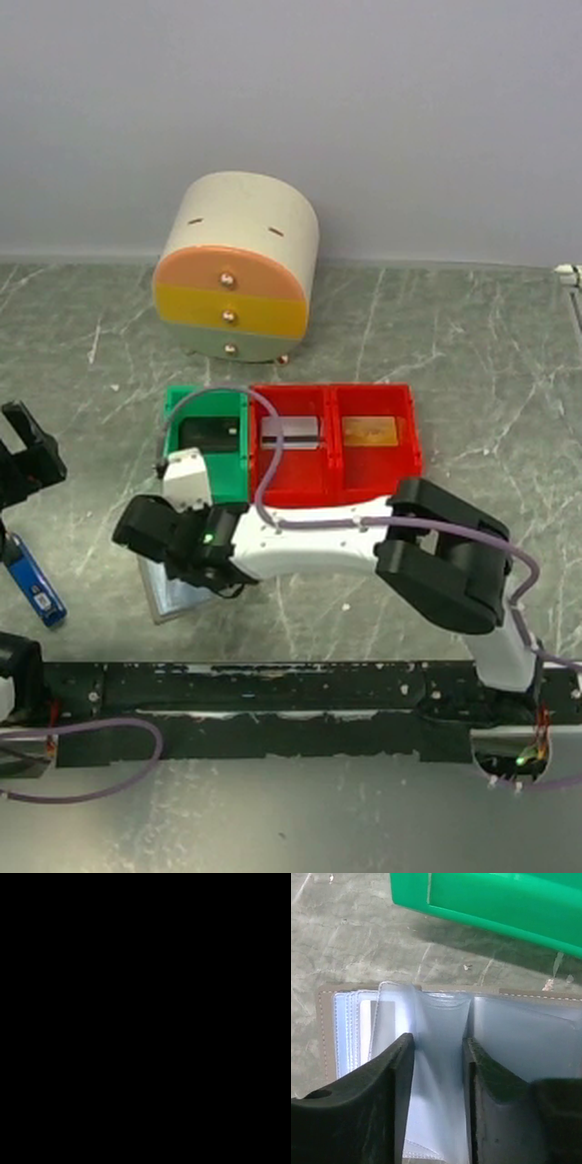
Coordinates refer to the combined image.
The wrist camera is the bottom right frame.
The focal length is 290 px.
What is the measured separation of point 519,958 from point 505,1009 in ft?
0.090

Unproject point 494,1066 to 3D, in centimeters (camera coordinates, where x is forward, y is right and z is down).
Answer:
(10.1, 2.0, 1.7)

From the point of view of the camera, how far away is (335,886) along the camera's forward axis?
150mm

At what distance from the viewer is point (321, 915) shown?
0.155m

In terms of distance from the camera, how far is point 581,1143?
30mm

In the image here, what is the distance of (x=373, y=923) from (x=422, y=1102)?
0.325ft

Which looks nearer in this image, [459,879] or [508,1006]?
[459,879]

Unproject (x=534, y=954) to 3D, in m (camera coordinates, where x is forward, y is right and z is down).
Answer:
(0.146, 0.050, -0.033)

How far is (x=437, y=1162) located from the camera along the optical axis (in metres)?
0.183

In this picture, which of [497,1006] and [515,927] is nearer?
[515,927]

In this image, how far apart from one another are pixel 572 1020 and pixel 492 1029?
0.042m

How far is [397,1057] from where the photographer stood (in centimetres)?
11.1

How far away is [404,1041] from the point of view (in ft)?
0.447

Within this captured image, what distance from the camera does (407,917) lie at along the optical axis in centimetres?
15.0

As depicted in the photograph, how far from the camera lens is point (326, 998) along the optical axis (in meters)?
0.166

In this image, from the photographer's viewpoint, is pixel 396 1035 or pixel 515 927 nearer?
pixel 515 927

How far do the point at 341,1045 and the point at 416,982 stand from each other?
0.189 feet
